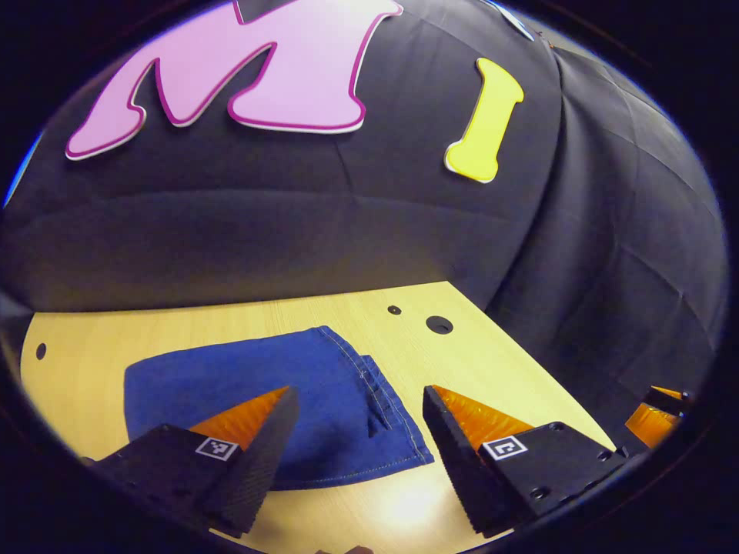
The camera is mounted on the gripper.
Depth-wise, the pale wood bench at (501, 369) exceeds the folded jeans at (224, 378) by five inches.
In this image, the depth of the black cloth wall at (255, 231) is roughly eleven inches.
The camera is separated from point (293, 176) by ten inches.
